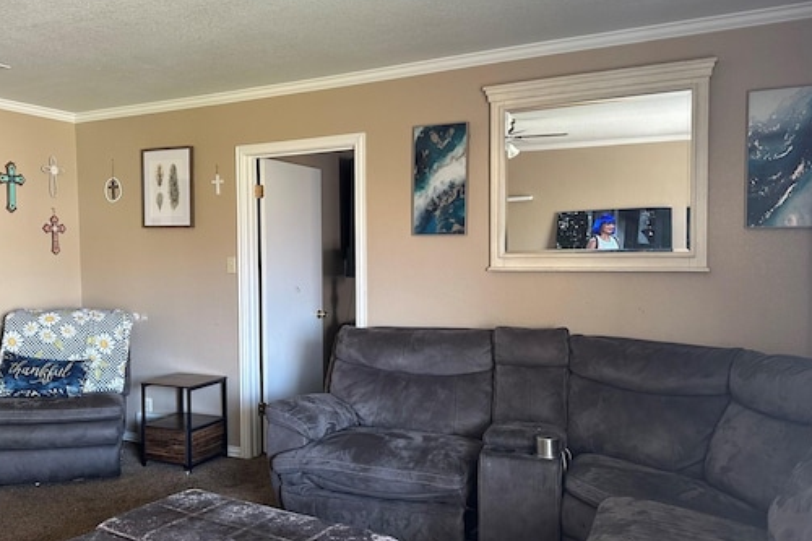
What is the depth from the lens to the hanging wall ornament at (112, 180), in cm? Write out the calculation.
Edges: (113, 159), (113, 204)
Real span across the line of sight ≈ 33.3 cm
Span in pixels = 204 - 159 = 45 px
Focal length ≈ 670 px
Distance from the camera = focal length × real span / span in pixels = 670 × 33.3 / 45 = 495.8 cm
